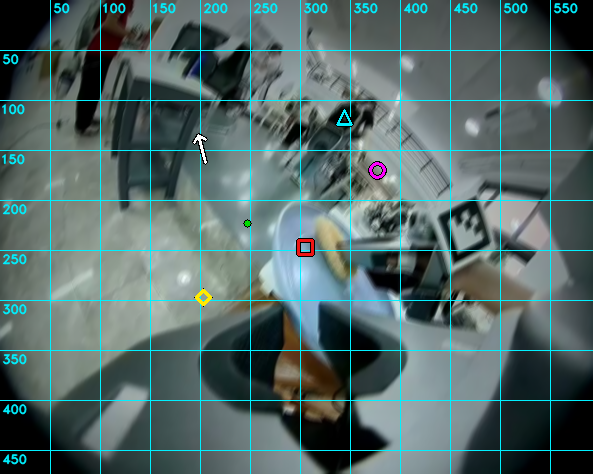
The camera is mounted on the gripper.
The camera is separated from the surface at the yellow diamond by 677 mm.
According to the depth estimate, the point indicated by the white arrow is 1084 mm from the camera.
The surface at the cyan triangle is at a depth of 1327 mm.
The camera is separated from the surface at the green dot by 826 mm.
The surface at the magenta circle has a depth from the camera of 4772 mm.
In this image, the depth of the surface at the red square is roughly 157 mm.
